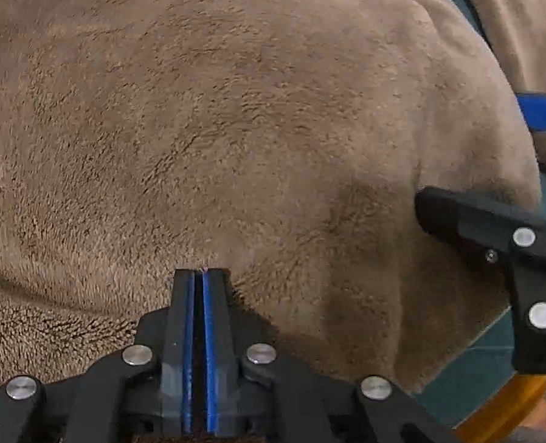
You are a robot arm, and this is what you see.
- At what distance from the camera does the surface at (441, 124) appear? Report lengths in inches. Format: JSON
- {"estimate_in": 5.6}
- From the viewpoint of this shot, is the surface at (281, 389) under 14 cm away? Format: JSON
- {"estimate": true}
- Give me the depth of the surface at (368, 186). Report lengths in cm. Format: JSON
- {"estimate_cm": 12.7}
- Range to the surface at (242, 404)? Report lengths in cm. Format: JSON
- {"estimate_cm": 7.0}
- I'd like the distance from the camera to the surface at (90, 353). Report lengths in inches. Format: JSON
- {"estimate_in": 4.0}
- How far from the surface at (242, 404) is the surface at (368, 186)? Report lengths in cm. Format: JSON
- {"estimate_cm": 8.4}
